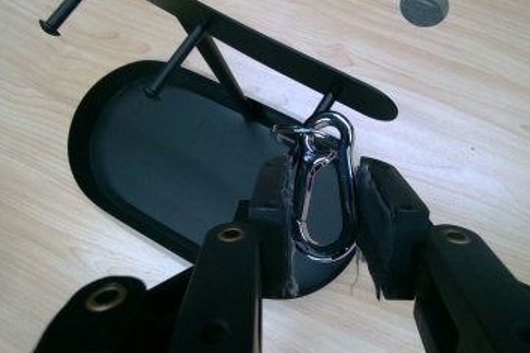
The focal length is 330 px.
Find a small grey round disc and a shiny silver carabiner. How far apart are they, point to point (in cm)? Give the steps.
Small grey round disc: pixel (425, 8), depth ~ 33.9 cm
Shiny silver carabiner: pixel (326, 191), depth ~ 30.9 cm
Difference in the image plane ~ 21.7 cm
Depth difference = 33.9 - 30.9 = 3.0 cm
Total distance = sqrt(difference in the image plane**2 + depth difference**2) = sqrt(21.7**2 + 3.0**2) = 21.9 cm
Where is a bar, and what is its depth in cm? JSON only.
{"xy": [281, 53], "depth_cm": 12.6}
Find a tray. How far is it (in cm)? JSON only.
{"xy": [168, 143], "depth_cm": 33.0}
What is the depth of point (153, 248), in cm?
31.5
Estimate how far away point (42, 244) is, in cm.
32.4
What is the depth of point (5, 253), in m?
0.326
